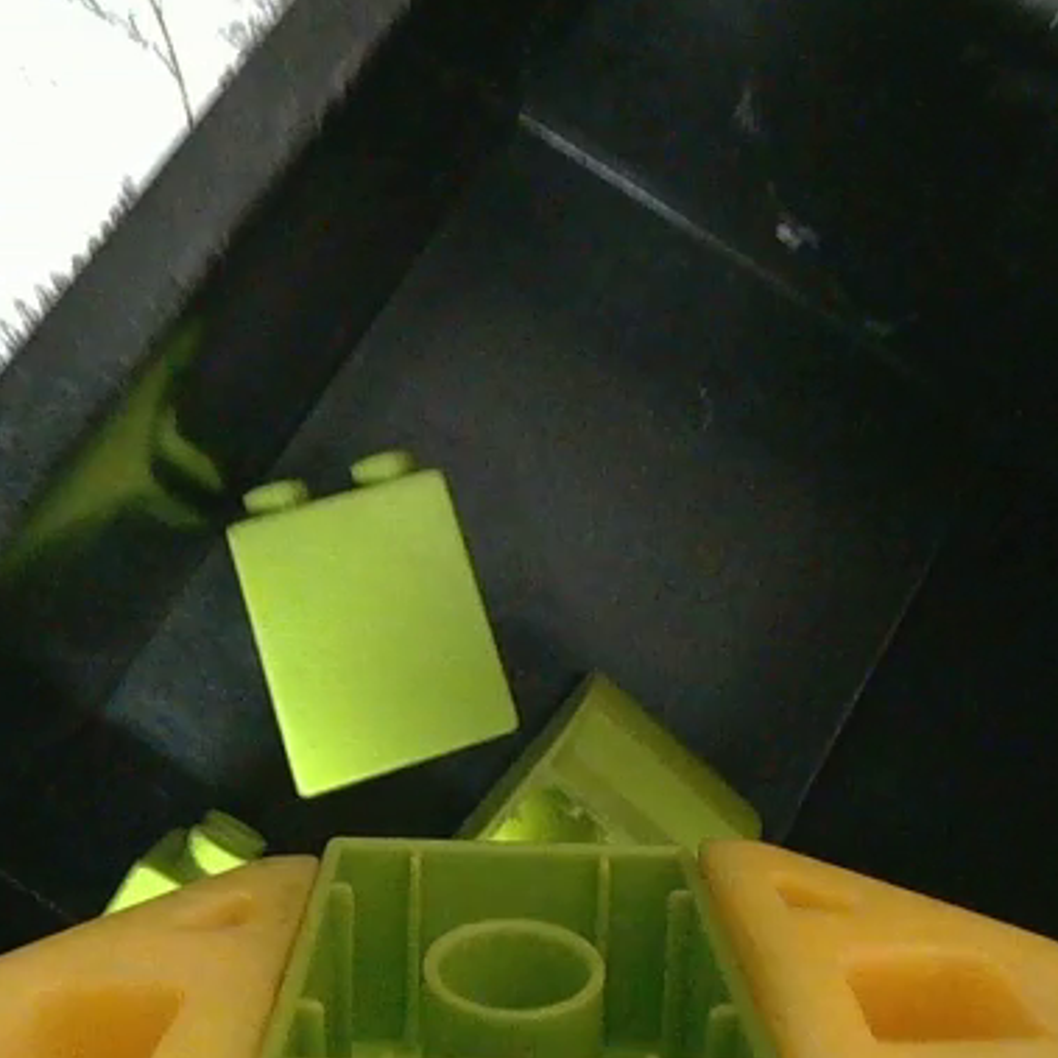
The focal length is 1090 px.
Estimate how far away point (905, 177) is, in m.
0.144
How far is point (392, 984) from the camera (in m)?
0.089
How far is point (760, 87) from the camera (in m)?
0.144
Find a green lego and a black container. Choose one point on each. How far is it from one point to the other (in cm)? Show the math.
Green lego: at (383, 671), depth: about 14.9 cm
Black container: at (872, 328), depth: about 18.0 cm
Offset across the image: about 9.3 cm
Depth offset = 18.0 - 14.9 = 3.1 cm
Straight-line distance = sqrt(offset across the image^2 + depth offset^2) = sqrt(9.3^2 + 3.1^2) = 9.8 cm
